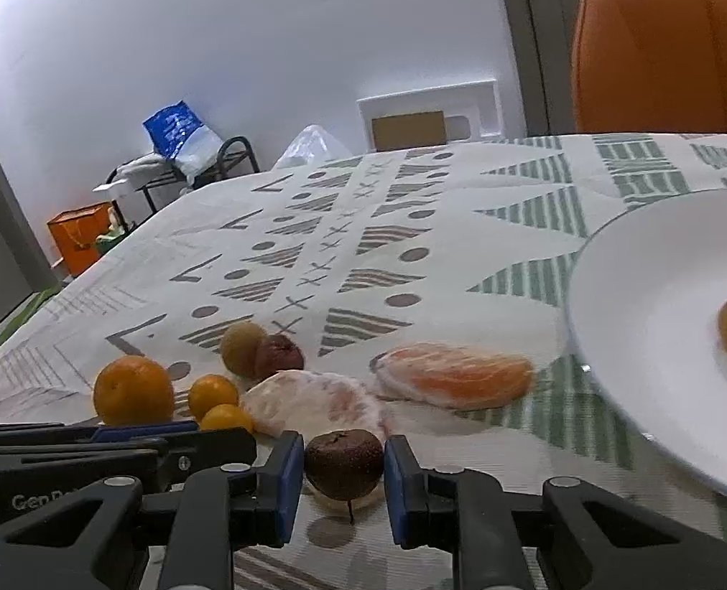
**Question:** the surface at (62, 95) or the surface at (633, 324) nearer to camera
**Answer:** Looks like the surface at (633, 324).

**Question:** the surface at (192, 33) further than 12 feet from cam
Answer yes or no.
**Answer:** no

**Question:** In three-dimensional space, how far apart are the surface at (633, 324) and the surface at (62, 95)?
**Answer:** Best guess: 8.3 feet.

